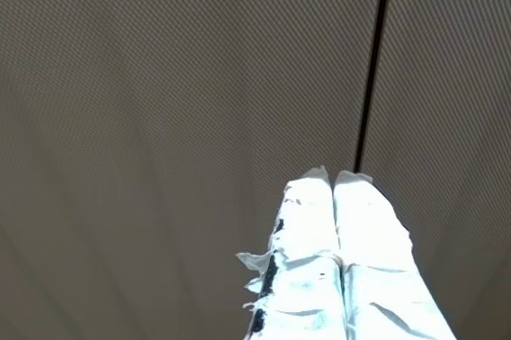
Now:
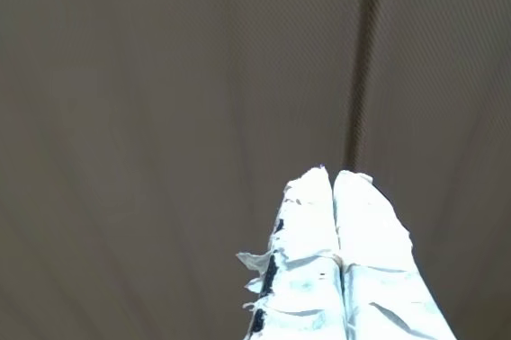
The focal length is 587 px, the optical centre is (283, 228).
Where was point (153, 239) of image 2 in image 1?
[148, 258]
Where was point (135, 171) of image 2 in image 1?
[129, 191]
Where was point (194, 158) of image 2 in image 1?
[190, 179]
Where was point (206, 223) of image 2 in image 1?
[202, 243]
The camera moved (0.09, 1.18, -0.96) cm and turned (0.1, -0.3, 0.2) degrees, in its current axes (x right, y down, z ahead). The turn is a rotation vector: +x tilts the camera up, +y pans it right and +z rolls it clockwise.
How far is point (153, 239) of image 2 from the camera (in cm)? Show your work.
In image 1: (148, 258)
Lens distortion: small
Corrected for the turn = (148, 258) rotated by (-0.1, 0.3, -0.2) degrees = (151, 259)
Parallax in y = 259 − 239 = 20 px
Pixels from centre = 259 − 228 = 31 px
Depth = (focal length × move down − pixels from centre × move ahead) / parallax = (587 × 1.18 − 31 × (-0.96)) / 20 = (692.66 − (-29.76)) / 20 = 722.42 / 20 = 36.1 cm
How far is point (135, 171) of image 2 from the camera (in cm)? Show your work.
In image 1: (129, 191)
Lens distortion: small
Corrected for the turn = (129, 191) rotated by (-0.1, 0.3, -0.2) degrees = (132, 193)
Parallax in y = 193 − 171 = 22 px
Pixels from centre = 193 − 228 = -35 px
Depth = (focal length × move down − pixels from centre × move ahead) / parallax = (587 × 1.18 − (-35) × (-0.96)) / 22 = (692.66 − 33.6) / 22 = 659.06 / 22 = 30.0 cm
